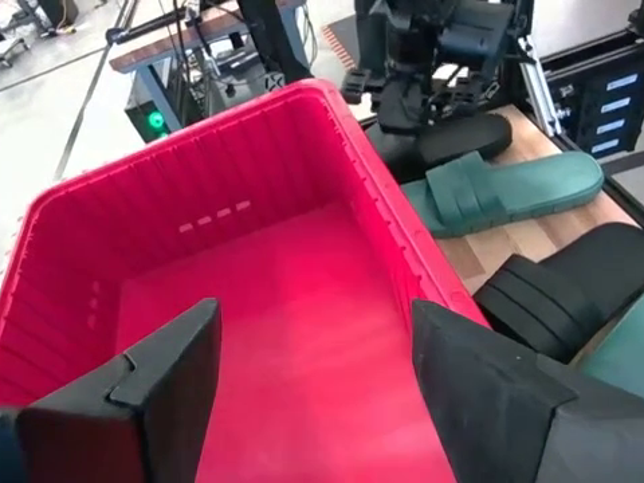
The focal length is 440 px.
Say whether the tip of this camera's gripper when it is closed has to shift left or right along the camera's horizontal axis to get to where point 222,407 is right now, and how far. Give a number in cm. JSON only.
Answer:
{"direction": "left", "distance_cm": 12.0}

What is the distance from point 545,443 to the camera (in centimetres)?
6.4

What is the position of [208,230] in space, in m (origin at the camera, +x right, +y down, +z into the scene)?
(-0.175, -0.017, 0.655)

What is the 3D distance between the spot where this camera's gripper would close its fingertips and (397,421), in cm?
39.2

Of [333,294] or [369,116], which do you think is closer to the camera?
[333,294]

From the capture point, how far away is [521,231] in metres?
0.58

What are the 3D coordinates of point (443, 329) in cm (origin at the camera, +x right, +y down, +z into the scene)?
(2.4, 1.8, 9.0)

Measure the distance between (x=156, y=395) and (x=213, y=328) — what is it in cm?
3.1

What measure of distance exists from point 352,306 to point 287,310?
0.09 metres

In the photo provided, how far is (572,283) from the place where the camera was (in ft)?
1.52

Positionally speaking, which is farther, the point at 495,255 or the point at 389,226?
the point at 495,255

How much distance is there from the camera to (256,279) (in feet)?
2.04

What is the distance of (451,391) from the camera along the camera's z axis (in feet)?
0.29

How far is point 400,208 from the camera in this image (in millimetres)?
357

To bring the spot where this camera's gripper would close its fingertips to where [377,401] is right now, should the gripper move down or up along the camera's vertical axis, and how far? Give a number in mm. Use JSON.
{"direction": "down", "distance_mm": 153}

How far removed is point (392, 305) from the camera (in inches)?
21.45

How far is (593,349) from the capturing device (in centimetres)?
45.2

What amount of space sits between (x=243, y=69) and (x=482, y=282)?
257.3 cm

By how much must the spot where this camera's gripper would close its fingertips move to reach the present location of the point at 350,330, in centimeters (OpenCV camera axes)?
(3.4, 8.9, 42.5)

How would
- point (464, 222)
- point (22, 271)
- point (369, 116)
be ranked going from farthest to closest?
point (369, 116), point (464, 222), point (22, 271)

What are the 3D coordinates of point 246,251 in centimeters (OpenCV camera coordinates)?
(-11.8, 1.6, 66.2)

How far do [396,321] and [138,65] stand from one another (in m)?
1.56

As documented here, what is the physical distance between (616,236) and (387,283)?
0.844 feet

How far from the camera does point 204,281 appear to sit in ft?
2.12

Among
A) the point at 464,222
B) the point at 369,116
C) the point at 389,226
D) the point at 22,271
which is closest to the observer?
the point at 389,226

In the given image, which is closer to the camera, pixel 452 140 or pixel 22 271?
pixel 22 271

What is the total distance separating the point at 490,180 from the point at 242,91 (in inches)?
96.37
